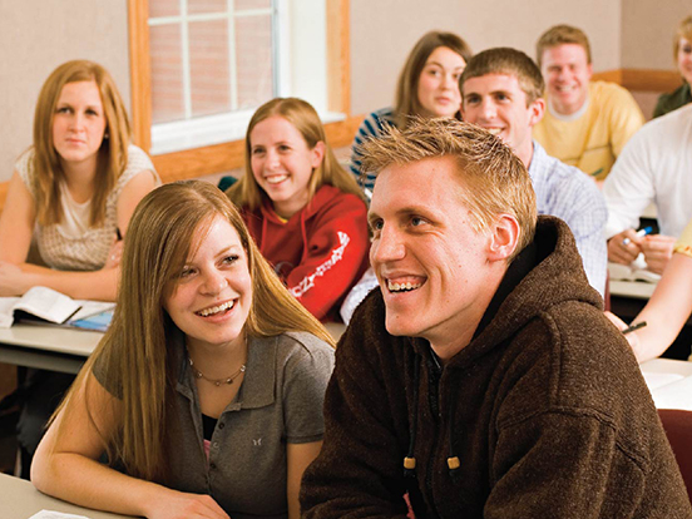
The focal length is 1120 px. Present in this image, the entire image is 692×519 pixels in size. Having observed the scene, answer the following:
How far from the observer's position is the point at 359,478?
1699mm

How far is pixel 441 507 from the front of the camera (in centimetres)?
164

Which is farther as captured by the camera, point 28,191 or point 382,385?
point 28,191

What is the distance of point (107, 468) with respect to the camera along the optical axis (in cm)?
200

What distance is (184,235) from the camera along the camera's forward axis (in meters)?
1.98

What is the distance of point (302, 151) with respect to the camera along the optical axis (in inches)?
132

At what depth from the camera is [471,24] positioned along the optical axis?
646 centimetres

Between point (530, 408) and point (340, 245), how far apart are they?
179 cm

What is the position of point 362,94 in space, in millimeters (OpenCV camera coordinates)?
(85, -842, 5735)

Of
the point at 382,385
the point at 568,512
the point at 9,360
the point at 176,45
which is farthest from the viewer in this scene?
the point at 176,45

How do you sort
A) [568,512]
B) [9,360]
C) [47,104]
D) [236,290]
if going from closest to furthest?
[568,512] → [236,290] → [9,360] → [47,104]

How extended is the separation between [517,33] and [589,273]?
4042mm

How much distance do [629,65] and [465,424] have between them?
6.85 meters

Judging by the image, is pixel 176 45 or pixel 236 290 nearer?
pixel 236 290

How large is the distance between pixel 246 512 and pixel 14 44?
2.68 m

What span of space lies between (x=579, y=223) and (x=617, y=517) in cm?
186

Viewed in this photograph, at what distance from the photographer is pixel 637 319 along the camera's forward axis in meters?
2.86

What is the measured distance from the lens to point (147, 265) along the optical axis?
6.50ft

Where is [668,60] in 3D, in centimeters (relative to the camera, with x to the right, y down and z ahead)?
(220, -136, 778)

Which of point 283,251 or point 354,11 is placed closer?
point 283,251

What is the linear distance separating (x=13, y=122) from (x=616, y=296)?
2293mm

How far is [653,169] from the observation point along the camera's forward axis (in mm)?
4158

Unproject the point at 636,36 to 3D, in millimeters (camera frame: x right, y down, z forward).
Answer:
(2012, -1545, 7912)
